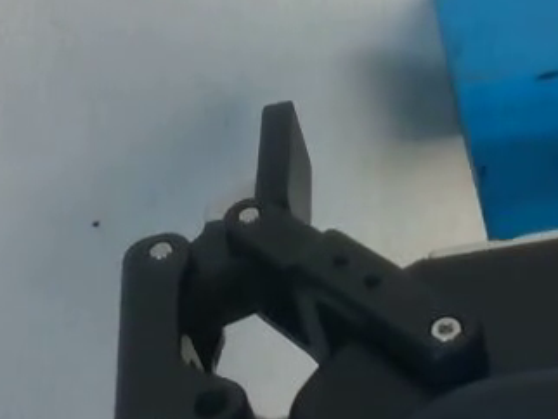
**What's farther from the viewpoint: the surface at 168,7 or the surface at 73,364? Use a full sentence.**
Depth comparison of the surface at 168,7 and the surface at 73,364: the farther is the surface at 73,364.

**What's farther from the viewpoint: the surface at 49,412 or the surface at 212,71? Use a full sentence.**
Depth comparison of the surface at 49,412 and the surface at 212,71: the farther is the surface at 49,412.

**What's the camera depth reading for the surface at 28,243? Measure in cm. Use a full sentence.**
The camera is separated from the surface at 28,243 by 32.2 cm.

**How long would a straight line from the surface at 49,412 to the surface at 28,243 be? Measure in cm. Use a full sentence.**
Going straight from the surface at 49,412 to the surface at 28,243 covers 8.1 cm.

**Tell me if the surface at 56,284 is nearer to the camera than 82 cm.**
yes

